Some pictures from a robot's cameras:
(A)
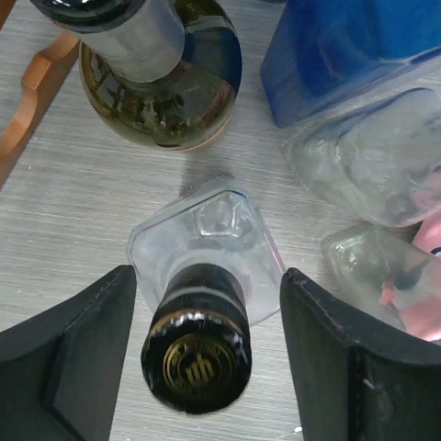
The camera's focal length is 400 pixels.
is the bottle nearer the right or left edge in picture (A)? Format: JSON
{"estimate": "right"}
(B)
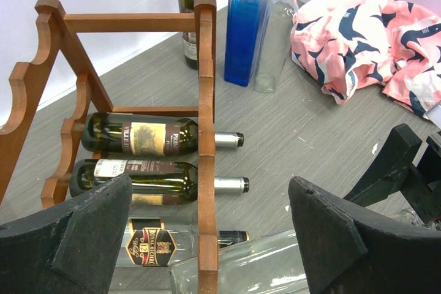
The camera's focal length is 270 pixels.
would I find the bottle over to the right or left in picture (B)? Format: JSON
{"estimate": "left"}
